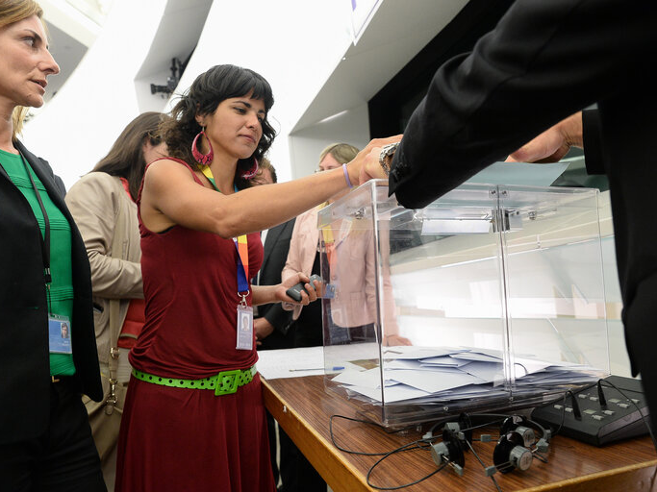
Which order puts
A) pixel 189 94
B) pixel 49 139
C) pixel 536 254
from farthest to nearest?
pixel 49 139 > pixel 189 94 > pixel 536 254

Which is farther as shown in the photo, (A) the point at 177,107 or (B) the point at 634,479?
(A) the point at 177,107

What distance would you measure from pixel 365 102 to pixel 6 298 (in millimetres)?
2685

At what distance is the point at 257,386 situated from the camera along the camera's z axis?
1.26 metres

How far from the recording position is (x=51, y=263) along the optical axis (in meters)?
1.07

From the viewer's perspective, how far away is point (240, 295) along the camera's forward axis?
1.27m

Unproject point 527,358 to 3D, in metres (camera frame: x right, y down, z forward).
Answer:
(0.35, 0.20, 0.86)

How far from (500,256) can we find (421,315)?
0.19m

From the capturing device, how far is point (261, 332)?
7.47 feet

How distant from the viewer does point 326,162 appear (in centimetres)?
245

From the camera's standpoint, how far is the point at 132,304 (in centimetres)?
160

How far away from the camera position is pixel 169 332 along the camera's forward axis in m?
1.16

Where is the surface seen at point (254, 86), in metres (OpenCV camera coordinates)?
(-0.20, -0.43, 1.34)

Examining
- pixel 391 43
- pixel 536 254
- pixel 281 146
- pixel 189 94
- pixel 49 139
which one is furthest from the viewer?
pixel 49 139

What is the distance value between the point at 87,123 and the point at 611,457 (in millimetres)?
9903

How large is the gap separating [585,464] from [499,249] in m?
0.36

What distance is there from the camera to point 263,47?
4028mm

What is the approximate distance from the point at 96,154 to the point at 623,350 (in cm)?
929

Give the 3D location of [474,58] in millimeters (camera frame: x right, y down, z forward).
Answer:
(130, -167, 441)

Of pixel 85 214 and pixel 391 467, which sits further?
pixel 85 214

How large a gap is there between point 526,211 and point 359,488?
570mm

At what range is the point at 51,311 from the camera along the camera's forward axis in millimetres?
1056
